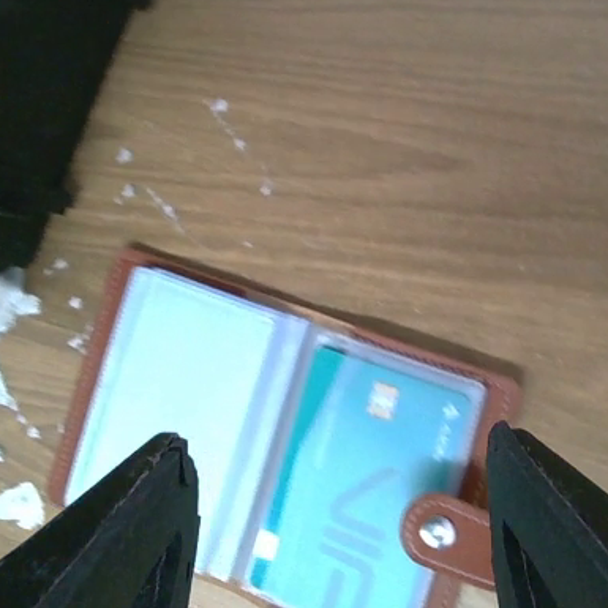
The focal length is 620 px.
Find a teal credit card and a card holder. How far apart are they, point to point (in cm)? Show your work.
Teal credit card: at (384, 433), depth ≈ 20.2 cm
Card holder: at (408, 384), depth ≈ 20.1 cm
Gap in the image plane ≈ 1.8 cm
Depth gap = 20.2 - 20.1 = 0.1 cm
Distance = sqrt(gap in the image plane^2 + depth gap^2) = sqrt(1.8^2 + 0.1^2) = 1.8 cm
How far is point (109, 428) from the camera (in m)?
0.231
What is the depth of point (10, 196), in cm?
22.5
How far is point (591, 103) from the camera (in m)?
0.202
